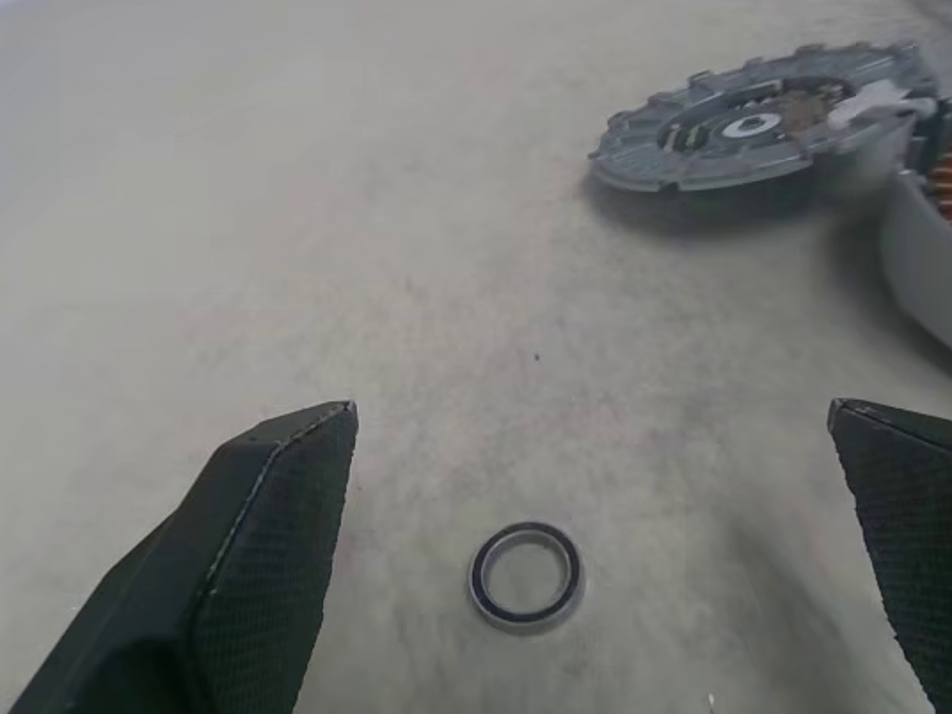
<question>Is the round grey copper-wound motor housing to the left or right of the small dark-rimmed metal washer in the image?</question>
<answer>right</answer>
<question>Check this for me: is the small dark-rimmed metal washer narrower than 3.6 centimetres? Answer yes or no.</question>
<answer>yes</answer>
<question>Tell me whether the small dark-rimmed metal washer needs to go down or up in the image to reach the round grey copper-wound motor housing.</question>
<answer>up</answer>
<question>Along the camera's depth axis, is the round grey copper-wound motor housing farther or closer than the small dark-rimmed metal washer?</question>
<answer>farther</answer>
